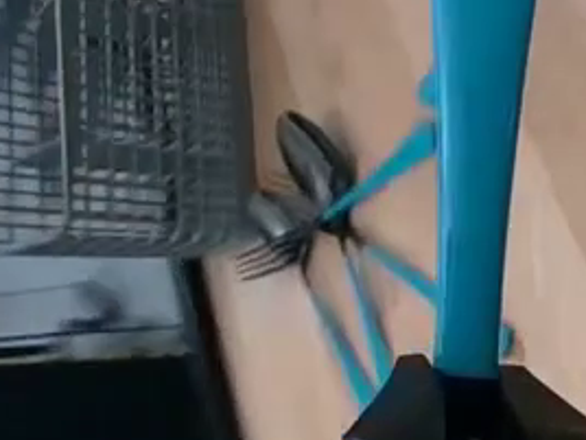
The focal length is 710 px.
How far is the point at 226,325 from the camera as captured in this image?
535 millimetres

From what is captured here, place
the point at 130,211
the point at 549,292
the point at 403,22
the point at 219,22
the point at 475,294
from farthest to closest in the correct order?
the point at 219,22, the point at 130,211, the point at 403,22, the point at 549,292, the point at 475,294

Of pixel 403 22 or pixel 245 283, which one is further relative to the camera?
pixel 245 283

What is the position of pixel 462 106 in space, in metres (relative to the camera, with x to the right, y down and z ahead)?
(0.019, -0.013, 0.079)

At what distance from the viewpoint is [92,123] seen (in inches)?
17.38

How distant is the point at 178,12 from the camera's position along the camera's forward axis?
0.49 metres

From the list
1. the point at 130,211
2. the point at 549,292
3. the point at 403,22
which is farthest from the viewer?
the point at 130,211

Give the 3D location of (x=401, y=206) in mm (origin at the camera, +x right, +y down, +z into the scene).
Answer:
(60, -7, 390)

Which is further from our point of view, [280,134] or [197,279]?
[197,279]

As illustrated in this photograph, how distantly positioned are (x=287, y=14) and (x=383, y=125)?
136mm

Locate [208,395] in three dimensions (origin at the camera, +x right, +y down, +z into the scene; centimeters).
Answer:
(-5.9, 12.7, 52.1)

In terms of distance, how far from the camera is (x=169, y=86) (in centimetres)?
47.8

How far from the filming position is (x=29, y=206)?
48.9cm

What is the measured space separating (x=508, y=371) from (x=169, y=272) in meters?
0.49

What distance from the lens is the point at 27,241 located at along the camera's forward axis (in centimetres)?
46.7

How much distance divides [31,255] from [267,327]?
6.00 inches

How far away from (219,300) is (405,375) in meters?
0.45

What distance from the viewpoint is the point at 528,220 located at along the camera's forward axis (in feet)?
1.04

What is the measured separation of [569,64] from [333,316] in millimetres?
204

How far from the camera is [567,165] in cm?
30.1

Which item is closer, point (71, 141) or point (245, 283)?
point (71, 141)

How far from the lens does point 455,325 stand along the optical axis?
9.1 centimetres
